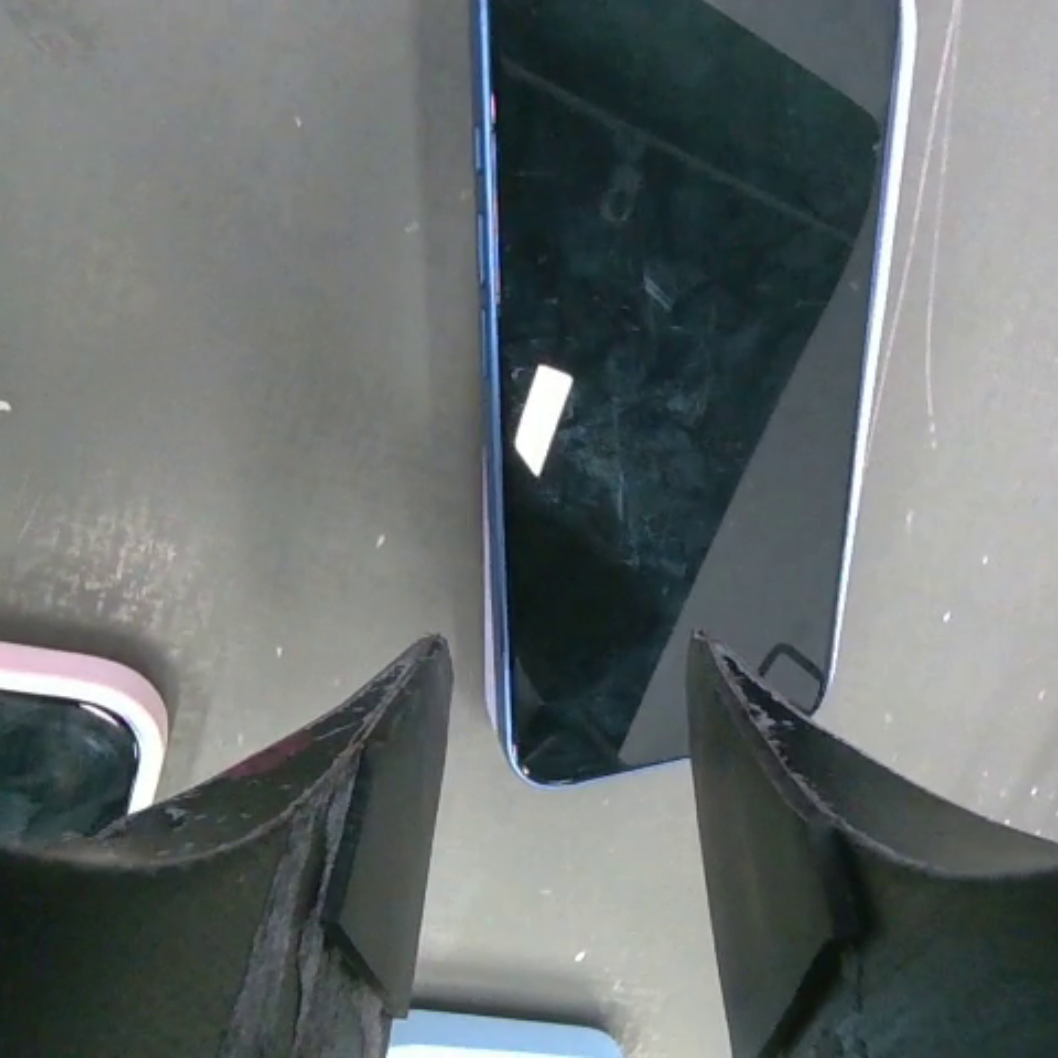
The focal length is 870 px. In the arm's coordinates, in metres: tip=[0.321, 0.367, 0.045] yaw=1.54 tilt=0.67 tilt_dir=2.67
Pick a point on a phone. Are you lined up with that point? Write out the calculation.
Phone: pixel (691, 188)
Where the gripper would land, going straight down: (553, 634)
Offset right in the picture ~ 0.022 m
Offset up in the picture ~ 0.076 m
Picture right, in the arm's axes = (cos(yaw), sin(yaw)) = (cos(1.54), sin(1.54)) = (0.031, 1.000)
Picture up, in the arm's axes = (-sin(yaw), cos(yaw)) = (-1.000, 0.031)
Move = offset right * picture right + offset up * picture up = 0.022 * (0.031, 1.000) + 0.076 * (-1.000, 0.031) = (-0.075, 0.024) m
New position = tip + move = (0.321, 0.367) + (-0.075, 0.024) = (0.246, 0.391) m
Length of the move = sqrt((-0.075)**2 + 0.024**2) = 0.079 m
Lined up (within 0.02 m)? 0.079 >= 0.02, so no
